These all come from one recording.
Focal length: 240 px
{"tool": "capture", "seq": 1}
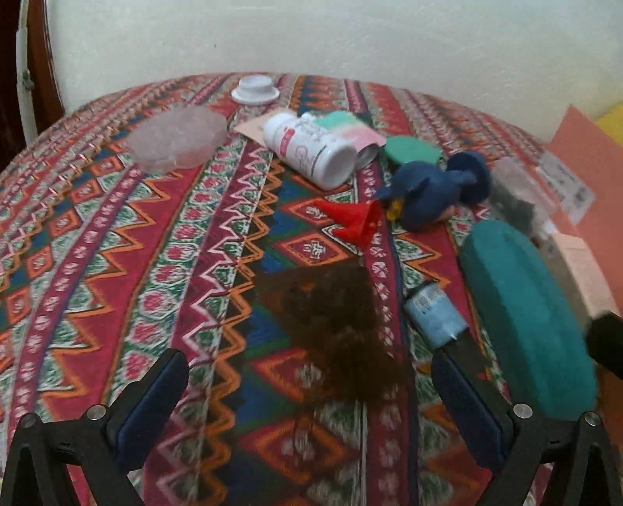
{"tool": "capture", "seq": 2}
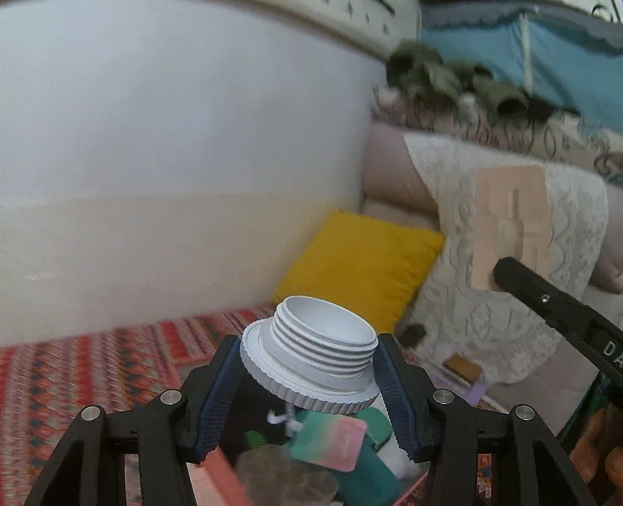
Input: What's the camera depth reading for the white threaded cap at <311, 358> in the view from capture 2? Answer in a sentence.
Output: Relative to the camera, the white threaded cap at <311, 358> in the view from capture 2 sits at a depth of 87 mm.
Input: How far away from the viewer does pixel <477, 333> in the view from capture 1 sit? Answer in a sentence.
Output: Pixel <477, 333> in the view from capture 1 appears at a camera distance of 142 mm.
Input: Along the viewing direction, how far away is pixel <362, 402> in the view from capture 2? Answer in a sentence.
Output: Measured from the camera, pixel <362, 402> in the view from capture 2 is 84 mm away.
